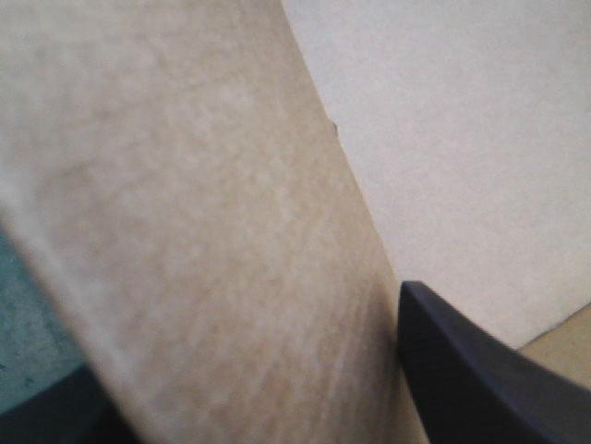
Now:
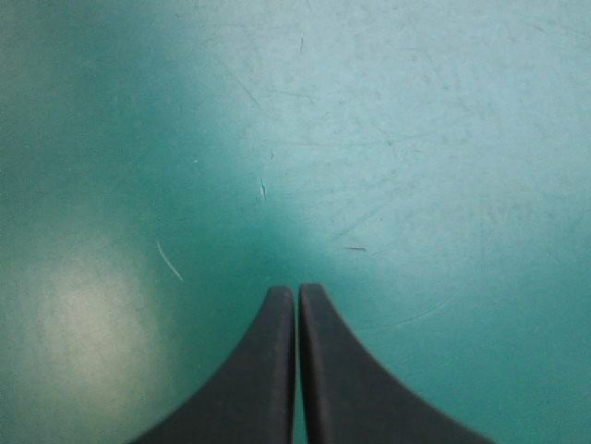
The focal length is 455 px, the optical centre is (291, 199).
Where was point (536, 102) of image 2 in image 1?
out of view
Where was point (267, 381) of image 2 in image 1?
on the gripper
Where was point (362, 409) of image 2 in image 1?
on the gripper
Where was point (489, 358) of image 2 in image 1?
out of view
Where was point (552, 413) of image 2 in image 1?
out of view
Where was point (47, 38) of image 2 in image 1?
out of view
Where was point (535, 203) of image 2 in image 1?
out of view
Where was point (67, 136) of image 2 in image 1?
out of view
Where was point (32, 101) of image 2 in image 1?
out of view
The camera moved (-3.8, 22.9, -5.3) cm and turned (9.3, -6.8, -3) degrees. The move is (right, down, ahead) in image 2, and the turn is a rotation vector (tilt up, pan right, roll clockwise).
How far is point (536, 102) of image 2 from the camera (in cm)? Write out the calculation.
Match in image 1: out of view, so can't triangulate
Depth by eye ≈ 21.6 cm
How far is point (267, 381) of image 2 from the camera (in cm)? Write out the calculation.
Match in image 1: it moves with the camera, so can't triangulate
Depth by eye ≈ 7.5 cm
